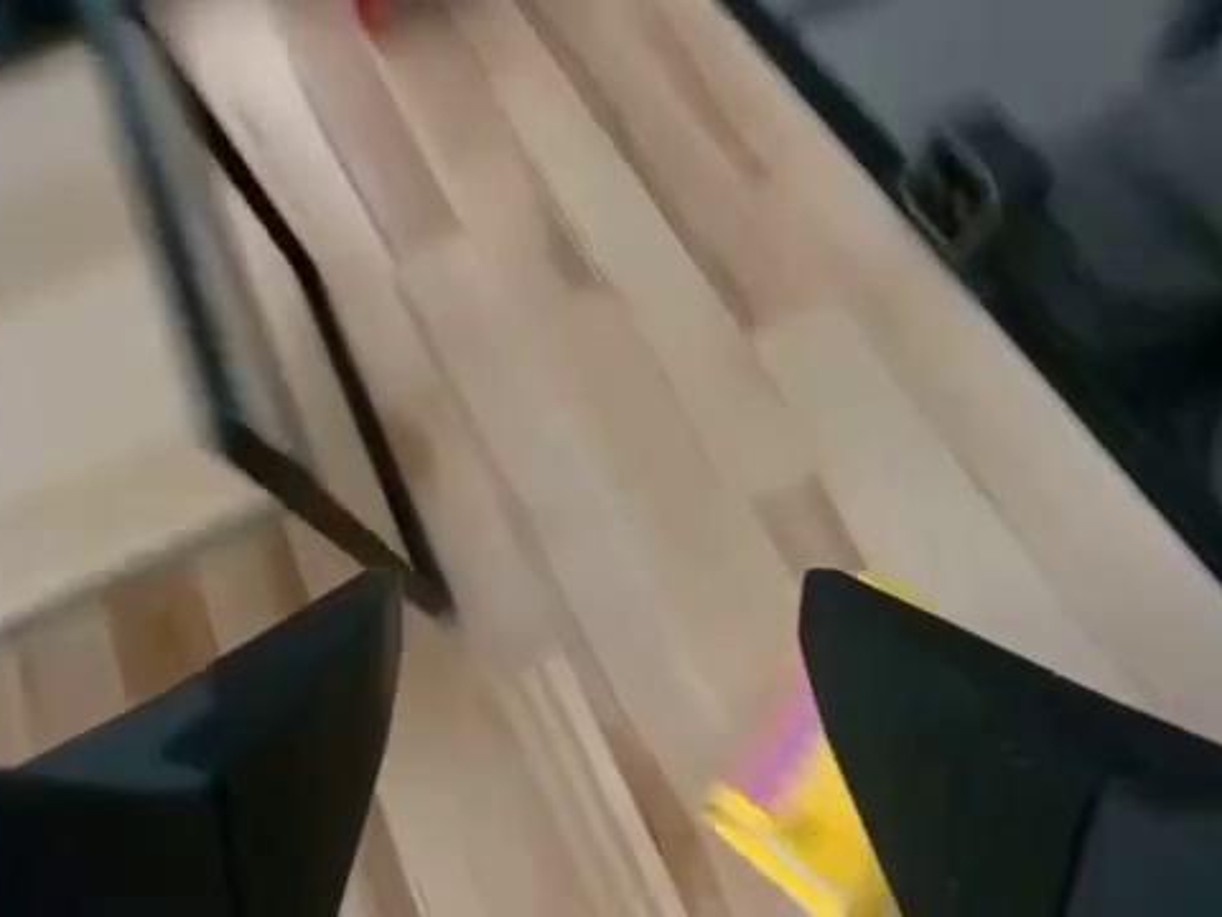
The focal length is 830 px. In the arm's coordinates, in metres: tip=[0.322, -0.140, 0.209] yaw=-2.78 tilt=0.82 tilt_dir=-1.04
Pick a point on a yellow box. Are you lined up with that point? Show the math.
Yellow box: pixel (815, 813)
Going straight down, the gripper lands at: (671, 774)
Gap right in the image ≈ 0.035 m
Gap up in the image ≈ -0.020 m
Image right, in the arm's axes = (cos(yaw), sin(yaw)) = (cos(-2.78), sin(-2.78)) = (-0.935, -0.354)
Image up, in the arm's axes = (-sin(yaw), cos(yaw)) = (0.354, -0.935)
Move = gap right × image right + gap up × image up = 0.035 × (-0.935, -0.354) + (-0.020) × (0.354, -0.935) = (-0.040, 0.006) m
Goal = tip + move = (0.322, -0.140) + (-0.040, 0.006) = (0.282, -0.134) m
Distance to move = √((-0.040)² + 0.006²) = 0.040 m
Lined up (within 0.02 m)? 0.040 ≥ 0.02, so no
